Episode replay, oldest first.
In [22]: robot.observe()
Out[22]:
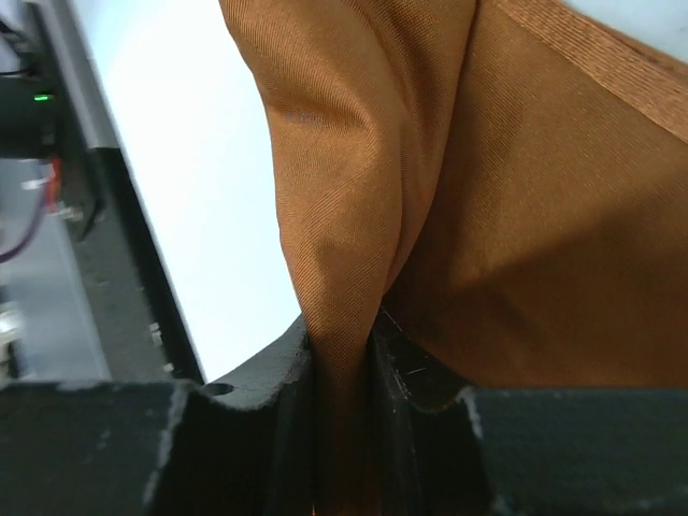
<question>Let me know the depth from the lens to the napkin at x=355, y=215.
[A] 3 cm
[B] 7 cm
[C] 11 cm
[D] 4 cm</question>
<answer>[C]</answer>
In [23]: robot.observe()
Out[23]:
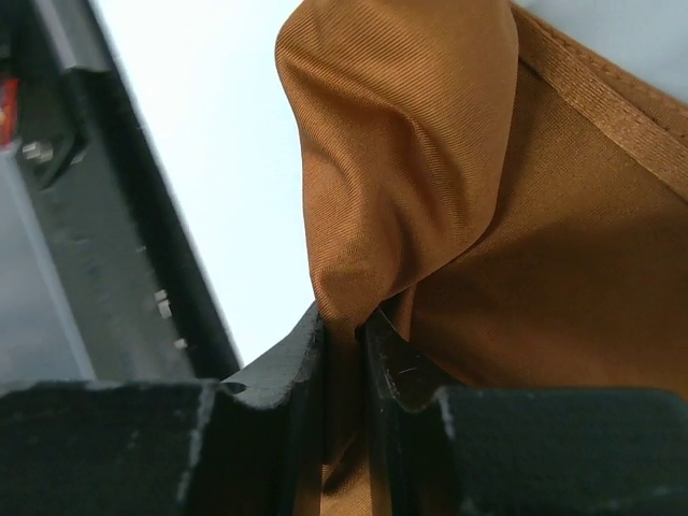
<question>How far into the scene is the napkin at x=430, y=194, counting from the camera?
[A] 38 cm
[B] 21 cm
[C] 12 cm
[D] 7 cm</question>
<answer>[C]</answer>
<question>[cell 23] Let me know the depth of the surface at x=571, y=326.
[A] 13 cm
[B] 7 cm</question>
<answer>[A]</answer>
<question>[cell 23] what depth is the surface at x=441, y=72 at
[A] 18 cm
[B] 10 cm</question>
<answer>[B]</answer>
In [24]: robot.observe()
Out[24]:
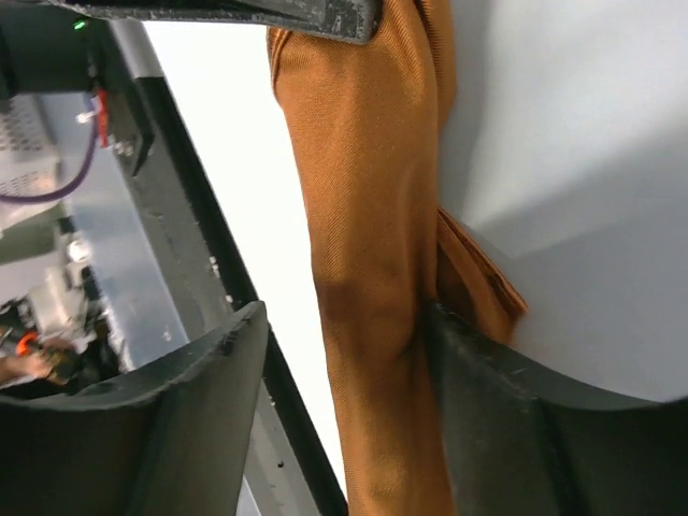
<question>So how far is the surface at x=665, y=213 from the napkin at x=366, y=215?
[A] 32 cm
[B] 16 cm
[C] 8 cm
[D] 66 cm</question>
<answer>[C]</answer>
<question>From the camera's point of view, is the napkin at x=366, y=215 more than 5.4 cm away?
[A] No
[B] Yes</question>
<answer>[B]</answer>
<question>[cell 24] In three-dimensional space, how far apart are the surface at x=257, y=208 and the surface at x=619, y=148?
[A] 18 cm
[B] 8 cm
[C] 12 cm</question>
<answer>[A]</answer>
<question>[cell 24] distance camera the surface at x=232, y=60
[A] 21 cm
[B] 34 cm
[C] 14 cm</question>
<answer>[A]</answer>
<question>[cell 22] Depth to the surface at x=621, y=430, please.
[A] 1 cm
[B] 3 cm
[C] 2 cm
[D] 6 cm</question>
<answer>[B]</answer>
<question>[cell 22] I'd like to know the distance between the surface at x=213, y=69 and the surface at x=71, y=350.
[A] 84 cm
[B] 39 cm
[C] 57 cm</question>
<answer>[B]</answer>
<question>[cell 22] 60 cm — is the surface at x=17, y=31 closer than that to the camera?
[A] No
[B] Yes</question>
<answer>[B]</answer>
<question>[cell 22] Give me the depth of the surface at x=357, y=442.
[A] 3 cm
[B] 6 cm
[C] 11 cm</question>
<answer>[C]</answer>
